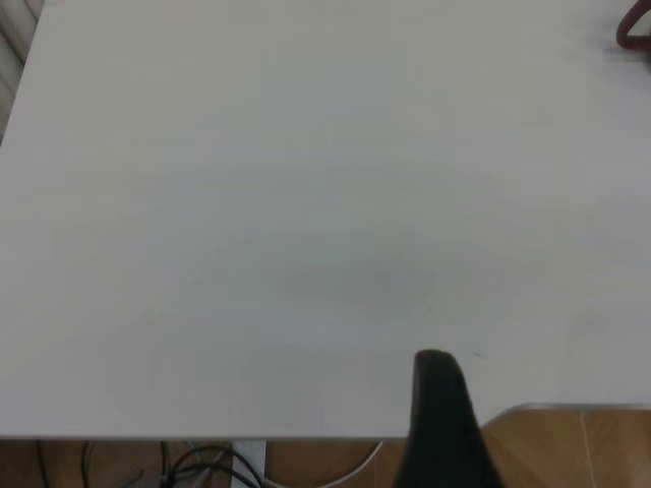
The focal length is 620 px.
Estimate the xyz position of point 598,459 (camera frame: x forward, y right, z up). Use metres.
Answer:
(1.276, 0.540, -0.422)

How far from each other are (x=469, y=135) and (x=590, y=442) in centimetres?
97.8

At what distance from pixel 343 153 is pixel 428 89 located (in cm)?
10.4

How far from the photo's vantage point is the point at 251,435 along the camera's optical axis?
449mm

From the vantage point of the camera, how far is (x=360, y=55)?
1.980 ft

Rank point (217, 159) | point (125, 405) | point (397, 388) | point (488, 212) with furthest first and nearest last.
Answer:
point (217, 159), point (488, 212), point (125, 405), point (397, 388)

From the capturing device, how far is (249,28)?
0.626 meters

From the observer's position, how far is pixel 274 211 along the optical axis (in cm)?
53.1

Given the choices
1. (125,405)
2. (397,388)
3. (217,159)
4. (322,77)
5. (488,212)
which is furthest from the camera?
(322,77)

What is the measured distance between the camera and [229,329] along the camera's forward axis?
0.485 meters

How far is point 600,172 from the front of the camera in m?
0.531

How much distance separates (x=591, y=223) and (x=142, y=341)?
370mm

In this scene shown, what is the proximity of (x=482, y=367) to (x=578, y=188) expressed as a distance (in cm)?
17.9

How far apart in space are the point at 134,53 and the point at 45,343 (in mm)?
299

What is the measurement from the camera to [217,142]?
566 millimetres

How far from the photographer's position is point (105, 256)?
52.0cm

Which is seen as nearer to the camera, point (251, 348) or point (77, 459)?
point (251, 348)

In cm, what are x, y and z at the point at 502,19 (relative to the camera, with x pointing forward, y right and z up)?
(61.4, 16.7, 22.7)

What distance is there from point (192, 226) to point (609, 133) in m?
0.369

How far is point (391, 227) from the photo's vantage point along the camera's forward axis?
518 mm

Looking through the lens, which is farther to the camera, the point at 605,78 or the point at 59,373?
the point at 605,78

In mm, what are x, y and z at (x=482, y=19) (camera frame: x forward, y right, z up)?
(615, 147, 227)

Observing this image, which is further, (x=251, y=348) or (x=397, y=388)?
(x=251, y=348)
